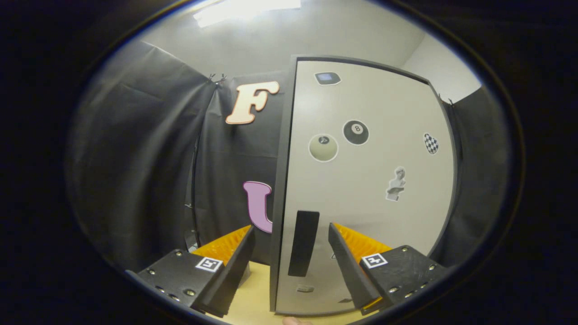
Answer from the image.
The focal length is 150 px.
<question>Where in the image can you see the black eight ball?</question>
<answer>(x=356, y=132)</answer>
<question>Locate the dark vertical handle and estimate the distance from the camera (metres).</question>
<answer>(x=303, y=243), 0.20 m</answer>
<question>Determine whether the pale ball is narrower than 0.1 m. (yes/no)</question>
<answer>Yes.</answer>
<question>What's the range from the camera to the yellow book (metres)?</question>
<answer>I don't see the yellow book anywhere in the frame.</answer>
